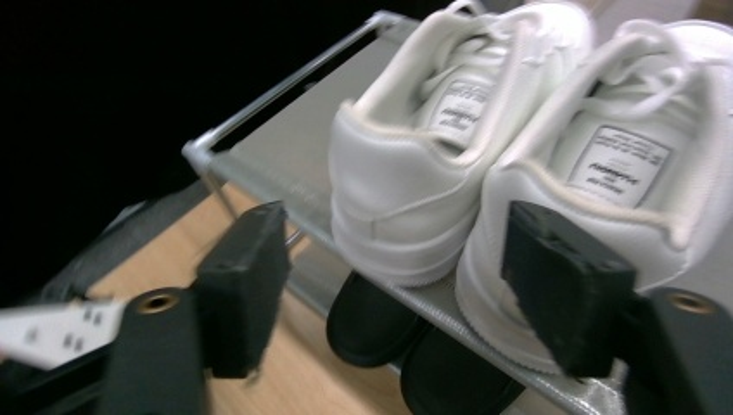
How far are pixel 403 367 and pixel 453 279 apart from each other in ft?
0.571

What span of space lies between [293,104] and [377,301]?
20.9 centimetres

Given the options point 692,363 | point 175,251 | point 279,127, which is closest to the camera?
point 692,363

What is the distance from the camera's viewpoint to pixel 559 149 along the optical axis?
0.189 m

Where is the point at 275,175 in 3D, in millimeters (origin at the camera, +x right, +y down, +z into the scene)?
(-68, -25, 287)

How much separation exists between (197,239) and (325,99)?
288 mm

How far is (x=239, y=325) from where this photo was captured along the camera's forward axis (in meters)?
0.072

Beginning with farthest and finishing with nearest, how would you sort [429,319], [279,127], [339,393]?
1. [339,393]
2. [279,127]
3. [429,319]

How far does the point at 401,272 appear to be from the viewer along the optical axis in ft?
0.680

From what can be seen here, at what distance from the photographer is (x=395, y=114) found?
0.222 m

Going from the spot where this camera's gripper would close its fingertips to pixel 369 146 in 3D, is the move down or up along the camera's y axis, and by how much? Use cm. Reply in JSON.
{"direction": "up", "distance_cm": 3.6}

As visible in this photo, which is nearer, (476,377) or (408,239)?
(408,239)

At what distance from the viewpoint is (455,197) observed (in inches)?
6.90

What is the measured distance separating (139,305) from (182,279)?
452 mm

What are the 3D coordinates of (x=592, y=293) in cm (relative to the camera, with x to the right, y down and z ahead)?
(4.1, 1.5, 6.8)

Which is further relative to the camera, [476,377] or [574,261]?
[476,377]

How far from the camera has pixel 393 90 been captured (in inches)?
8.42

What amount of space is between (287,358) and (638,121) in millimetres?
362

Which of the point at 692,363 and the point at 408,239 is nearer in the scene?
the point at 692,363

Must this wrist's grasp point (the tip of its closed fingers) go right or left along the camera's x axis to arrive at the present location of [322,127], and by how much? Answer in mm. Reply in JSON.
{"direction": "left", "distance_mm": 45}

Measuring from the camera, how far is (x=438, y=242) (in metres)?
0.194

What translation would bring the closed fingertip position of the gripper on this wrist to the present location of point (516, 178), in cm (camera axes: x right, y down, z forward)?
(5.2, -2.0, 3.9)

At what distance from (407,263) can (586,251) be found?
0.435ft

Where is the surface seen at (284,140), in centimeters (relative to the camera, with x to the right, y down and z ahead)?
(-6.7, -5.6, 31.4)

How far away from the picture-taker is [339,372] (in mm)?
379

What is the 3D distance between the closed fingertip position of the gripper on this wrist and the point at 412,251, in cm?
8.7

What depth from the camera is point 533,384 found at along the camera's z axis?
17.7cm
